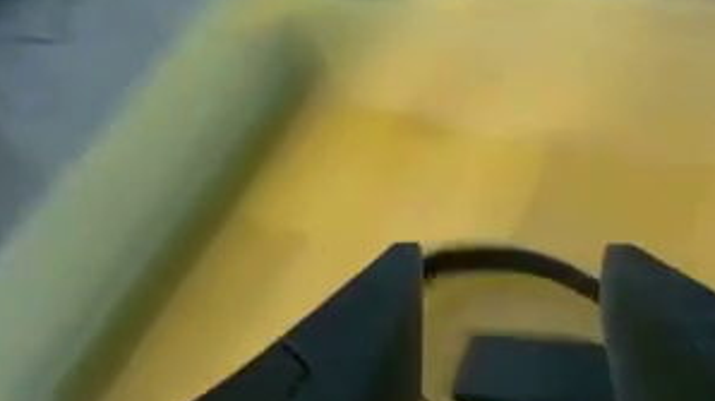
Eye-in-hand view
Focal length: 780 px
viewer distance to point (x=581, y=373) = 20.0 centimeters
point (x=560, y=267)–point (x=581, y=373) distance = 3.9 centimeters
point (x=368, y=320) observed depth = 8.1 centimeters
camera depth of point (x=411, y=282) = 9.3 centimeters
